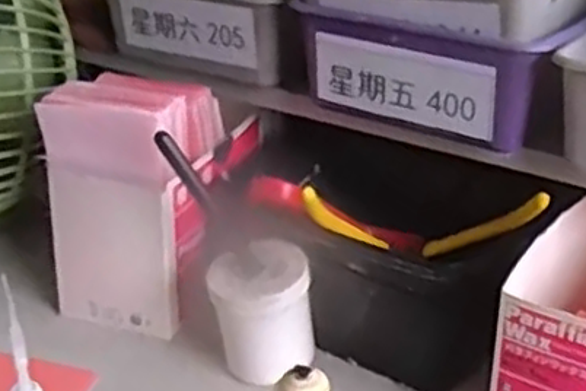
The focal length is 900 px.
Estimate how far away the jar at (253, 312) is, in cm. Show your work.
Edges: (260, 239), (260, 386)
Actual size ≈ 8.1 cm
Size in the image = 386 - 239 = 147 px
Distance from the camera = focal length * actual size / size in the image = 900 * 8.1 / 147 = 49.6 cm
